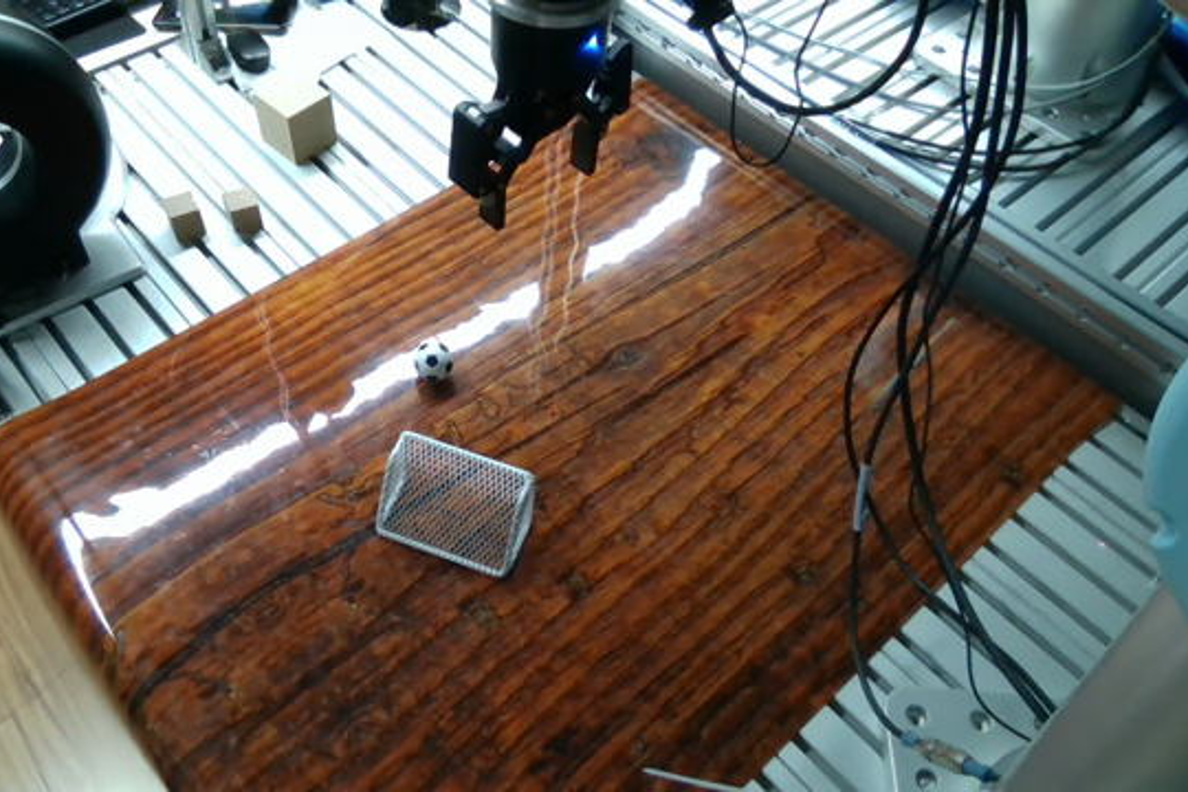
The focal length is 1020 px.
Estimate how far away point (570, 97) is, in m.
0.671
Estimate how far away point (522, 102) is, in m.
0.649
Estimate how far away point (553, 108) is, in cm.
66.1
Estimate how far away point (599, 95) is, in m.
0.731
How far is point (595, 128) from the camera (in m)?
0.729
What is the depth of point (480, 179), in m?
0.666
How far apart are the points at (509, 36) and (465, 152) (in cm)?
7.8
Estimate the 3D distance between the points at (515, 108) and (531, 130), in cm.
2.1
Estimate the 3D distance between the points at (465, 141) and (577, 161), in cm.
13.6
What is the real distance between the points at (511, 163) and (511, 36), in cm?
9.0
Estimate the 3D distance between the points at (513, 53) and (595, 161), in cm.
14.6
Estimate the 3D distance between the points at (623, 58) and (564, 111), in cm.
5.6
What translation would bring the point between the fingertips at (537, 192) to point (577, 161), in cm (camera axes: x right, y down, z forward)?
3.0, -2.6, 1.7
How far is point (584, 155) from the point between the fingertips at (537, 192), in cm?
4.5
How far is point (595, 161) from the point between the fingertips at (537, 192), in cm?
4.9
